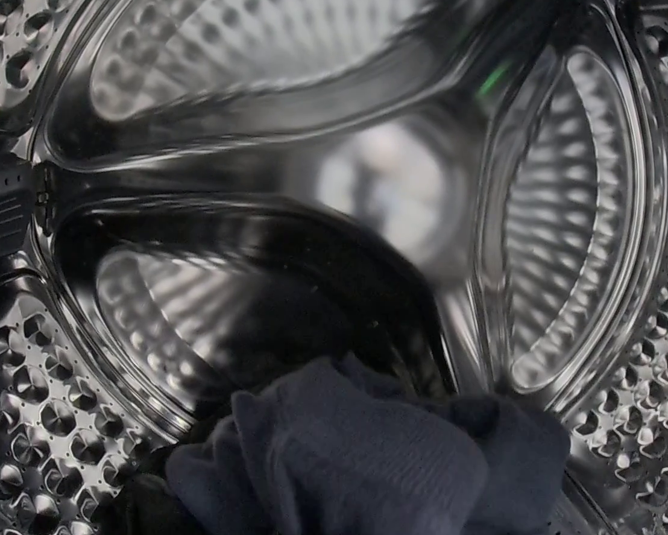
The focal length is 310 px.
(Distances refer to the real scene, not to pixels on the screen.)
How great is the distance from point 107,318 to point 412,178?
232 millimetres

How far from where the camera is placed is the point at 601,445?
0.532 feet

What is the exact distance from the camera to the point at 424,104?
161mm

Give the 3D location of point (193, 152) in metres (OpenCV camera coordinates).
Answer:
(-0.080, -0.069, 0.174)

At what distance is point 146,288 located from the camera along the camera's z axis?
7.97 inches

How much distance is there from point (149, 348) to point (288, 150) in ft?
0.571

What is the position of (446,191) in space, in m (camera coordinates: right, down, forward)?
(0.063, -0.045, 0.174)

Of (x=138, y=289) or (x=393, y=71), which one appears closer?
(x=393, y=71)

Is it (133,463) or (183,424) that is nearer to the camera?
(133,463)

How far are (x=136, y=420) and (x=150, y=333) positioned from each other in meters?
0.070

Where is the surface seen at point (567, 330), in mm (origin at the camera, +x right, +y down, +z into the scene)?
(201, 45, 224)

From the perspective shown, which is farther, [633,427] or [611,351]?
[611,351]

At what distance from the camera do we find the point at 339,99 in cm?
16.2

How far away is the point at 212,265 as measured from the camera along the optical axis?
19.6 centimetres

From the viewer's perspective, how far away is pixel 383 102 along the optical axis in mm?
161

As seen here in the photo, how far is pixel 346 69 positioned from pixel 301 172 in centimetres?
6.3

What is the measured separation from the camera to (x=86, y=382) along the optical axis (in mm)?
181

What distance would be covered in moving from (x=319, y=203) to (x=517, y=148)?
12.7cm

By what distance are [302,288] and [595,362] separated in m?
0.247

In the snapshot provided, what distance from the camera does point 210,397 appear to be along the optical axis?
8.88 inches

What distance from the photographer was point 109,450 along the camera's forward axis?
0.163m
